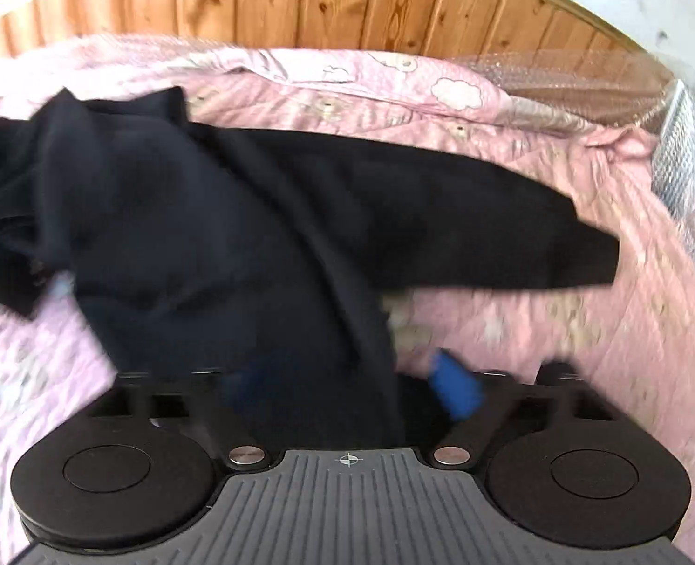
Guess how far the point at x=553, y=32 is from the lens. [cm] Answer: 35.6 cm
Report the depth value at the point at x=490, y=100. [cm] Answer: 39.3 cm
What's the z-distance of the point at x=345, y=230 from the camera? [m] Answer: 0.250 m
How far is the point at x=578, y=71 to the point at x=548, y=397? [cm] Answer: 58.3 cm
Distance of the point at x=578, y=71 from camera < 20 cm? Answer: No
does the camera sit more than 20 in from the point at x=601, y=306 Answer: No
